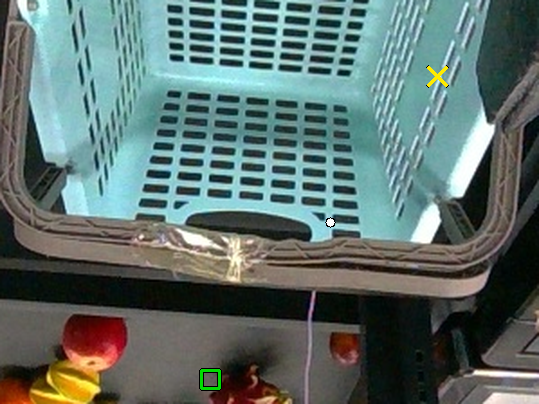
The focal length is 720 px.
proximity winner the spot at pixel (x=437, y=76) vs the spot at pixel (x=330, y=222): spot at pixel (x=437, y=76)
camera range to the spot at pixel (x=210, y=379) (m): 1.315
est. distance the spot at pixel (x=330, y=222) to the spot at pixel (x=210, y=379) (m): 0.764
